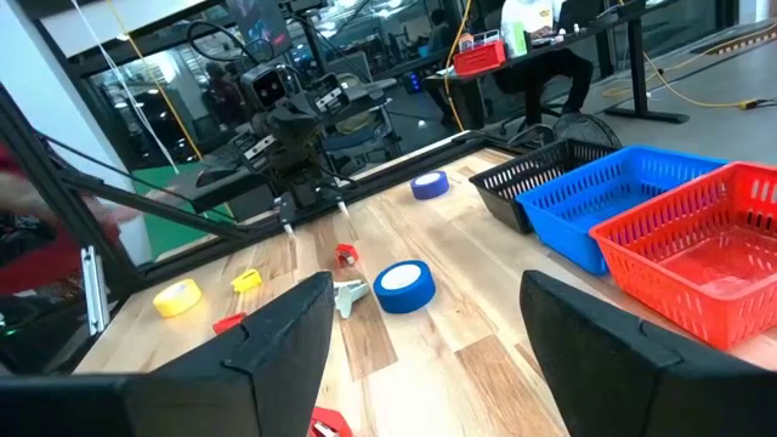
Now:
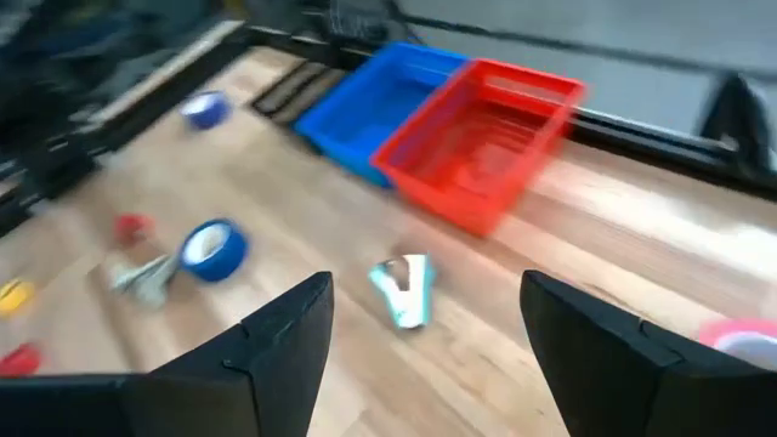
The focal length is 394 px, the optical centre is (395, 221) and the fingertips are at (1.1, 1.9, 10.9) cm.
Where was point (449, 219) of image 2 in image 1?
[674, 320]
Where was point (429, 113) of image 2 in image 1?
[668, 203]
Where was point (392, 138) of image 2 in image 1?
[618, 217]
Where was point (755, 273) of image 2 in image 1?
out of view
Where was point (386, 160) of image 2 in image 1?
[607, 236]
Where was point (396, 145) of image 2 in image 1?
[622, 224]
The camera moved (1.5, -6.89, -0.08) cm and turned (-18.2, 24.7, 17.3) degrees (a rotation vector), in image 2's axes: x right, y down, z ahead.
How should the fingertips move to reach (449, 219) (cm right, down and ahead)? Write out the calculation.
Match in image 1: (674, 320)
Lens distortion: small
Corrected for the turn = (674, 320) rotated by (18.2, -24.7, -17.3) degrees = (466, 138)
Shift in y = 138 - 219 = -81 px
Pixels from centre = 138 - 221 = -83 px
Depth = (focal length × move down - pixels from centre × move ahead) / shift = (394 × (-6.89) - (-83) × (-0.08)) / (-81) = (-2714.66 - 6.64) / (-81) = -2721.3 / (-81) = 33.6 cm
Right of the camera = (x - centre x) × depth / focal length = (449 - 395) × 33.6 / 394 = 4.6 cm
Down from the camera = (y - centre y) × depth / focal length = (219 - 221) × 33.6 / 394 = -0.2 cm
From the fingertips = (right, down, depth) - fingertips = (4.6, -0.2, 33.6) - (1.1, 1.9, 10.9) = (3.5, -2.1, 22.7) cm
Would the fingertips close on that exact spot? no
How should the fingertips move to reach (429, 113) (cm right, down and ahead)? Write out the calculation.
Match in image 1: (668, 203)
Lens distortion: small
Corrected for the turn = (668, 203) rotated by (18.2, -24.7, -17.3) degrees = (445, 34)
Shift in y = 34 - 113 = -79 px
Pixels from centre = 34 - 221 = -187 px
Depth = (focal length × move down - pixels from centre × move ahead) / shift = (394 × (-6.89) - (-187) × (-0.08)) / (-79) = (-2714.66 - 14.96) / (-79) = -2729.62 / (-79) = 34.6 cm
Right of the camera = (x - centre x) × depth / focal length = (429 - 395) × 34.6 / 394 = 3.0 cm
Down from the camera = (y - centre y) × depth / focal length = (113 - 221) × 34.6 / 394 = -9.5 cm
From the fingertips = (right, down, depth) - fingertips = (3.0, -9.5, 34.6) - (1.1, 1.9, 10.9) = (1.9, -11.4, 23.7) cm
Would the fingertips close on that exact spot? no
